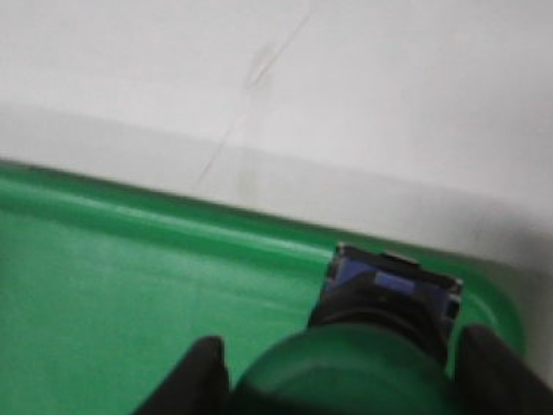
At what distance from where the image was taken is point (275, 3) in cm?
28.5

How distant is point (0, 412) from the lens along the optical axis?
1.049 feet

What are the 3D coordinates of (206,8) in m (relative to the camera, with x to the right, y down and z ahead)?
(-0.028, -0.080, 0.291)

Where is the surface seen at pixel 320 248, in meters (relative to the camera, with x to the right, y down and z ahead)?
(0.016, 0.015, 0.258)

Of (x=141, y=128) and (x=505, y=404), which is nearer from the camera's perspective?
(x=505, y=404)

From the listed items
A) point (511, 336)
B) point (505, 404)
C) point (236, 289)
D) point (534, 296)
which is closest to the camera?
point (505, 404)

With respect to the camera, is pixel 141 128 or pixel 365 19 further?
pixel 141 128

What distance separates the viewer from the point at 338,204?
0.923 ft

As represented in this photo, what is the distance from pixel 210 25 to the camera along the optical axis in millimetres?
291

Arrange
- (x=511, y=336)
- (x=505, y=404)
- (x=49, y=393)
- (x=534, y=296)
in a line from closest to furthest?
(x=505, y=404) → (x=511, y=336) → (x=534, y=296) → (x=49, y=393)

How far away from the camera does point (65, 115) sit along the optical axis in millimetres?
305

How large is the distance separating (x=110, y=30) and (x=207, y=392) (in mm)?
233

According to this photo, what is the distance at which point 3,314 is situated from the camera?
1.036 feet

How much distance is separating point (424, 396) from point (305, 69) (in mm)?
199

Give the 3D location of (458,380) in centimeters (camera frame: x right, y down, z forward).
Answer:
(2.8, 2.6, 10.8)

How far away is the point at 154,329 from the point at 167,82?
0.10 metres

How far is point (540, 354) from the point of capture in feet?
0.89

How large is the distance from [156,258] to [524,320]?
148mm

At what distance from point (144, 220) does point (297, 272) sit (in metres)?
0.06

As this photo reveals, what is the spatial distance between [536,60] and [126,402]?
0.698 feet

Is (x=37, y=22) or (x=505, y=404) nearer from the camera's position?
(x=505, y=404)

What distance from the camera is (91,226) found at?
299 mm

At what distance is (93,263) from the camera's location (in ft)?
1.00
